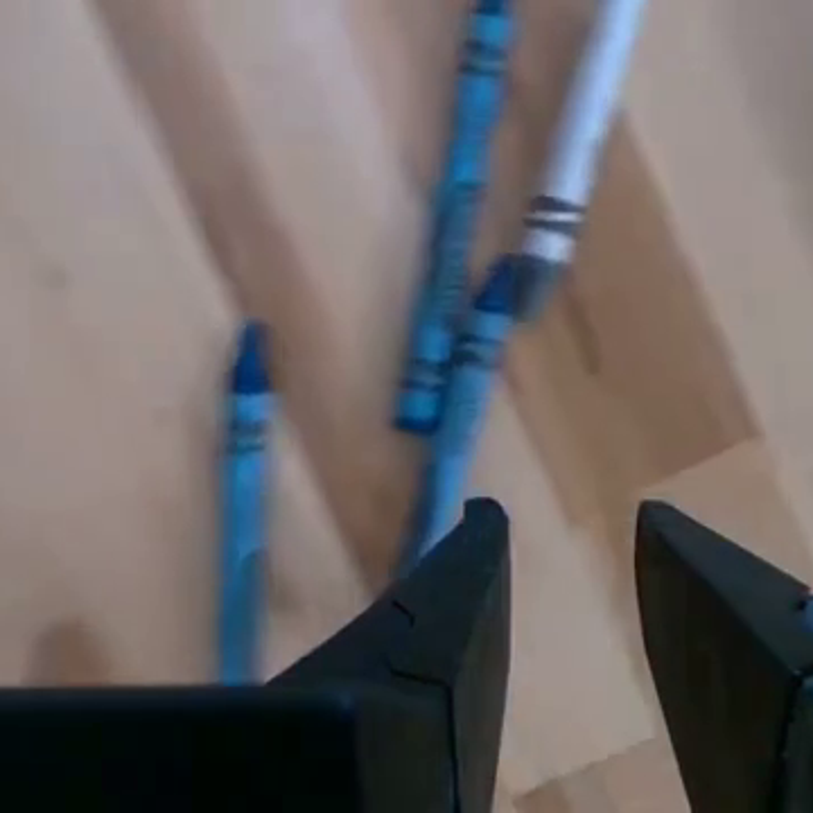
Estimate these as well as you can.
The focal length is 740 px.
Input: From the wrist cam's point of view, where is the blue crayon at (441, 301) relative to the gripper's aim, horizontally and vertically?
Output: Approximately 0.025 meters to the left and 0.023 meters up.
Input: How far off are the gripper fingertips from the blue-grey crayon at (477, 360)?
Output: 0.051 meters.
Input: In gripper-forward terms, how far away is the blue crayon at (441, 301) from the tips?
Output: Approx. 0.050 meters.
